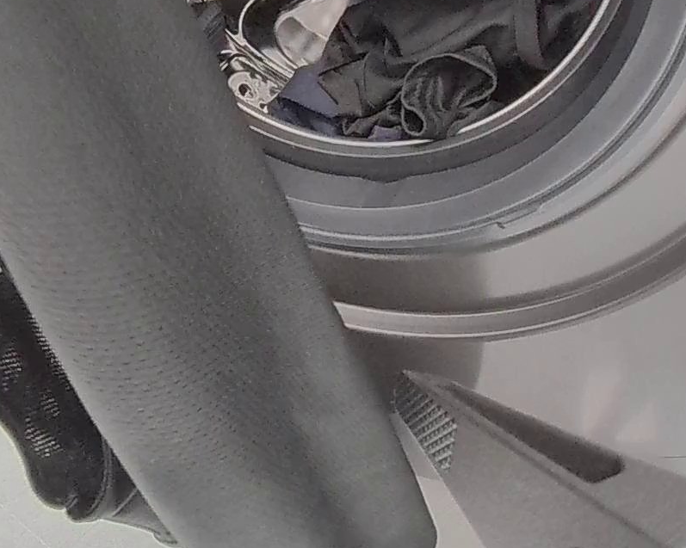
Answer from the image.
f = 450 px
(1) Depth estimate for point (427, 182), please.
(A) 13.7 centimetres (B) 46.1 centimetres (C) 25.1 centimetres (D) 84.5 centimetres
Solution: C
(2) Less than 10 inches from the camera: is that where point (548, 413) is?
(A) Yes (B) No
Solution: B
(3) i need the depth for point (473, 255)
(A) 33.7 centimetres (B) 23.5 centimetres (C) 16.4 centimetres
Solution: B
